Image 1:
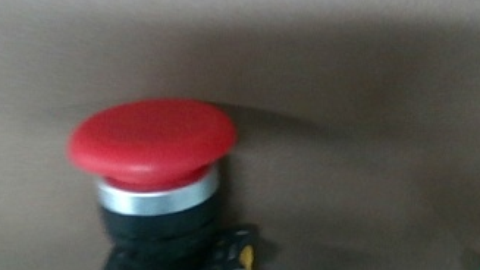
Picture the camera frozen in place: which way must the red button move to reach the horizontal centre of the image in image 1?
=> Right
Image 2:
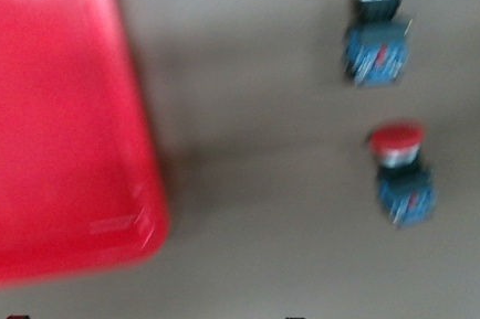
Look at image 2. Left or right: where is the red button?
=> Right
